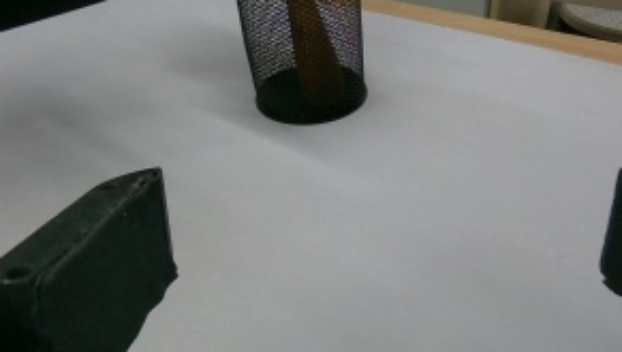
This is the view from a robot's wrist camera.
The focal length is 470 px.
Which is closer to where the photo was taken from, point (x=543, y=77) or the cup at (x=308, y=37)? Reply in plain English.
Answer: Looks like the cup at (x=308, y=37).
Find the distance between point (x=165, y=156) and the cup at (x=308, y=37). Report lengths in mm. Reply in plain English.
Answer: They're about 120 millimeters apart.
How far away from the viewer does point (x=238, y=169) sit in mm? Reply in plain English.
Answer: It's about 289 millimeters away.
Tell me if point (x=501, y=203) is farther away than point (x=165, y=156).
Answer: no
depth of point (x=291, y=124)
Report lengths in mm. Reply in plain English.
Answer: 323 millimeters, roughly.
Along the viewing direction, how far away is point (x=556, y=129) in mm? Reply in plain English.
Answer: It's about 291 millimeters away.
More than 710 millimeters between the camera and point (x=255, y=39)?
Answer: no
